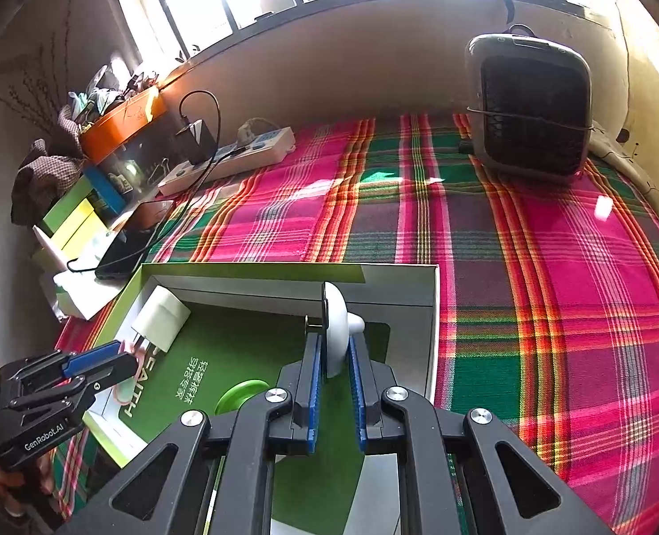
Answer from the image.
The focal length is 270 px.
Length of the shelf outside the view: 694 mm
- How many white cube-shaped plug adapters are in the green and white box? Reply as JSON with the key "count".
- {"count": 1}
- Estimate how far from the lens the point at x=125, y=172 is. In centimeters, please. Tell me briefly.
- The point at x=125, y=172 is at a depth of 45.0 cm.
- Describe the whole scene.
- A table covered with a bright plaid cloth holds a green and white open box, with black gripper jaws closing on a white object above it. Behind it are a white power strip, black cables and a cluttered group of colourful items on the left. A dark-fronted device with a pale casing stands at the back right, near a curved wall and a window.
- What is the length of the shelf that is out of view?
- 694 mm
- Estimate depth: the point at x=272, y=58. In centimeters, please. Use a full sentence.
- The estimated depth of the point at x=272, y=58 from the camera is 36.3 cm.
- Depth ordering question: the spot at x=335, y=326 in front of the dark grilled heater at x=530, y=103 relative to the camera? (yes/no)
- Yes.
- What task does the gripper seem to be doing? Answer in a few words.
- Moving a white object at the box
